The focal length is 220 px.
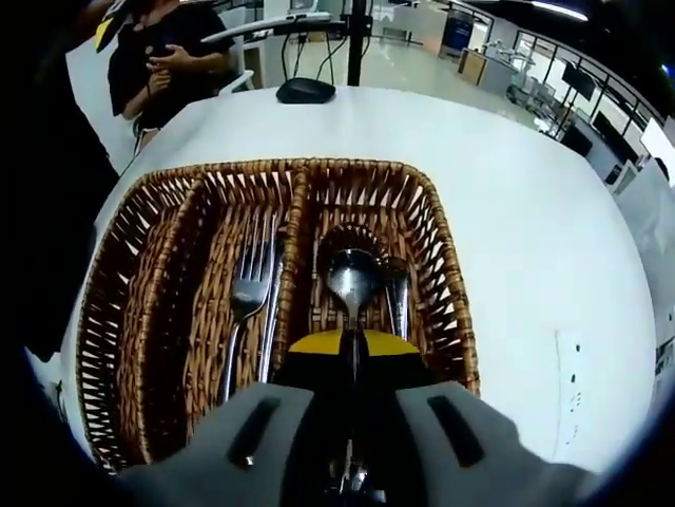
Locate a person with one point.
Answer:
(158, 53)

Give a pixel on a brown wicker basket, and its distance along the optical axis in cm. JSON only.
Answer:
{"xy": [448, 285], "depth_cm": 10.2}

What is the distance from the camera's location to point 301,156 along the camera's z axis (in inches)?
8.73

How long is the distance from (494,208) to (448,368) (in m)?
0.176

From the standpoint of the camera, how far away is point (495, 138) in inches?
11.85

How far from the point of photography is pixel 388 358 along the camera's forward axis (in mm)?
79

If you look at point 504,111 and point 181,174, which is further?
point 504,111

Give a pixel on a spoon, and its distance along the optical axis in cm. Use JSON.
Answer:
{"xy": [353, 277], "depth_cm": 13.7}

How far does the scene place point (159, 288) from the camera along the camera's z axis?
0.091 meters

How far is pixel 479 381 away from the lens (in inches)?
2.73

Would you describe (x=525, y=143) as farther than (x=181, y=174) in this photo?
Yes

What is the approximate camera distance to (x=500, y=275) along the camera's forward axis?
155 millimetres

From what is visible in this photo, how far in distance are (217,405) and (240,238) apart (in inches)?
4.79

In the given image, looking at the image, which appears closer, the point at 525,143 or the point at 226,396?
the point at 226,396

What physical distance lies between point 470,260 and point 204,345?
0.206m

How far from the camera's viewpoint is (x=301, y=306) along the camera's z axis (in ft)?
0.374

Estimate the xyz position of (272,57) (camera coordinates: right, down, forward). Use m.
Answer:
(-0.642, -1.490, 1.357)

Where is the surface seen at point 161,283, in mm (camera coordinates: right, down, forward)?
(-108, 28, 93)

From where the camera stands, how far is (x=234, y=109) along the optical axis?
303 mm

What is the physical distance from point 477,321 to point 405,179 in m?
0.115
